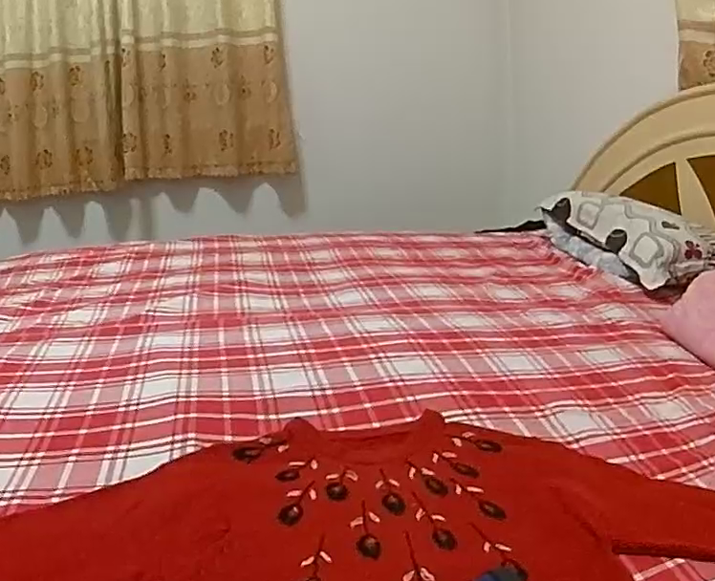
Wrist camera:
**Question:** does the spot at pixel <379, 47> sit closer to the lens than the spot at pixel <557, 488> does
Yes or no?
**Answer:** no

**Question:** How much farther than the spot at pixel <592, 561> is the spot at pixel <248, 101> from the camera? A rough figure will do.
**Answer:** Around 178 cm deeper.

**Question:** How far would I have to move to get from the spot at pixel <379, 47> to the spot at pixel <557, 488> in a straight line? A rough figure will do.
**Answer:** approx 215 cm

**Question:** What's the camera depth reading for the spot at pixel <67, 139>? A rough figure will do.
**Answer:** Around 203 cm.

**Question:** Is it the case that the spot at pixel <380, 366> lies farther from the camera than the spot at pixel <216, 93>? Yes or no?
**Answer:** no

**Question:** I need the actual distance from the spot at pixel <380, 366> to the spot at pixel <216, 93>, not the on-screen one. A rough figure will do.
**Answer:** 173 cm

